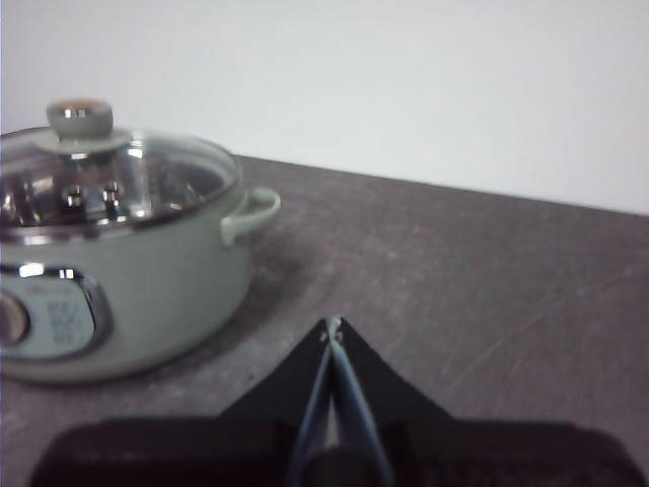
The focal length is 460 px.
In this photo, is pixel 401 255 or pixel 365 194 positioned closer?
pixel 401 255

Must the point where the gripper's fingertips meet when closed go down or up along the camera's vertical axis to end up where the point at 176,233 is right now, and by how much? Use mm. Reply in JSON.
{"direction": "up", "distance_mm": 32}

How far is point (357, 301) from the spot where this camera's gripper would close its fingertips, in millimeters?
340

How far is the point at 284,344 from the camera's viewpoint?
40.8 centimetres

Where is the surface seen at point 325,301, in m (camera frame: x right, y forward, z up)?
(-0.008, 0.468, -0.061)

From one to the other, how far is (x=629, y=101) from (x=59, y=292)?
734mm

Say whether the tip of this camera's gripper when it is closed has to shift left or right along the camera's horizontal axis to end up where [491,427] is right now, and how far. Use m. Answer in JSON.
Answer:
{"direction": "right", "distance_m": 0.020}

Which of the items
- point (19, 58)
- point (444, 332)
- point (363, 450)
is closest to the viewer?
point (363, 450)

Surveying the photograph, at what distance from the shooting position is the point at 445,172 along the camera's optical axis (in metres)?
0.777

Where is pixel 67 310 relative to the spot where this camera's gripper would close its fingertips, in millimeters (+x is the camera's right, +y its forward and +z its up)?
(-169, 159, -18)

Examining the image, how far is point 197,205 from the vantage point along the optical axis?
0.331 meters

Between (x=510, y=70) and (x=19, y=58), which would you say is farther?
(x=19, y=58)

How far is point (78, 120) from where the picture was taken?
0.339 meters

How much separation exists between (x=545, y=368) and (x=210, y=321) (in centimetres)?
28.6

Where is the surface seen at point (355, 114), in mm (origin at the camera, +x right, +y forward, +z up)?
(39, 779, 218)

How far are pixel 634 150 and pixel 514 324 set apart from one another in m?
0.413

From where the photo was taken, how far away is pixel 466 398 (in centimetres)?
36.2

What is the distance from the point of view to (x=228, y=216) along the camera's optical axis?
35.8 centimetres

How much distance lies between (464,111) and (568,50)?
0.159 metres

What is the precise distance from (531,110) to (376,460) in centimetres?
72.6

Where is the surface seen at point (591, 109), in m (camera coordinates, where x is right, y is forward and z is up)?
(0.379, 0.672, 0.195)

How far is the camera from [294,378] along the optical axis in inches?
3.65

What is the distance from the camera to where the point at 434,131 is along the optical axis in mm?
753

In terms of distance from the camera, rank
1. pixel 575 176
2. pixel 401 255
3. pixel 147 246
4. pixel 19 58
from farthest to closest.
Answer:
1. pixel 19 58
2. pixel 575 176
3. pixel 401 255
4. pixel 147 246

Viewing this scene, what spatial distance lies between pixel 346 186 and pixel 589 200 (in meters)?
0.386

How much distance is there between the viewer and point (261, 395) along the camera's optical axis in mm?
86

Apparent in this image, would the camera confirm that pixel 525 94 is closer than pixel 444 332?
No
